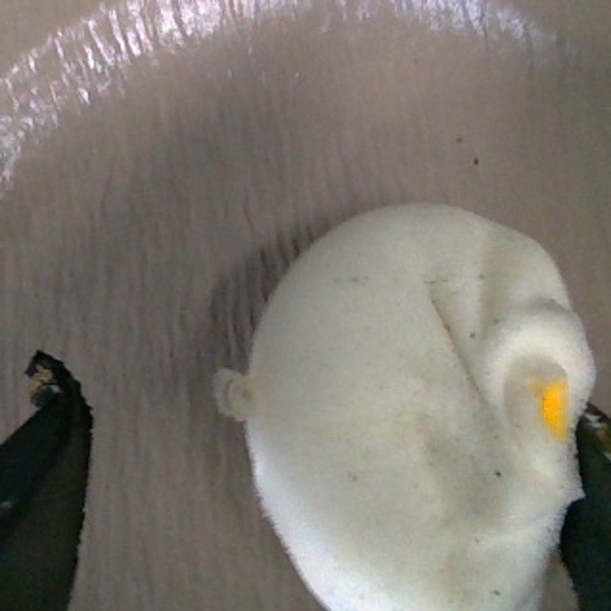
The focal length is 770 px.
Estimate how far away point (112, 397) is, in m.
0.139
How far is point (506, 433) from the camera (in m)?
0.085
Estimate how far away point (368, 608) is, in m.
0.087
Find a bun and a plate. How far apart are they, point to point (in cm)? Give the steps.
Bun: pixel (418, 431), depth ≈ 8.8 cm
Plate: pixel (200, 87), depth ≈ 15.1 cm
Gap across the image ≈ 6.0 cm
Depth gap = 15.1 − 8.8 = 6.3 cm
Distance = √(gap across the image² + depth gap²) = √(6.0² + 6.3²) = 8.7 cm
